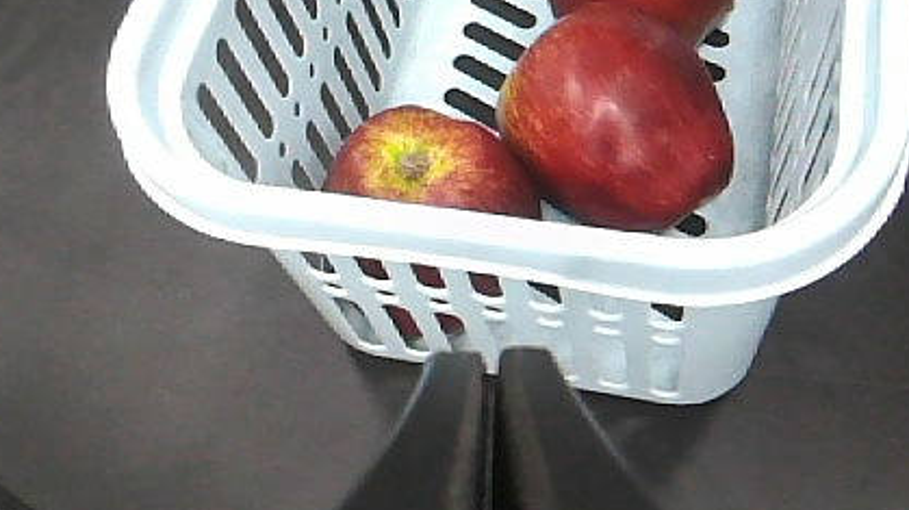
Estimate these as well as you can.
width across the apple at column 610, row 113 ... 0.067 metres
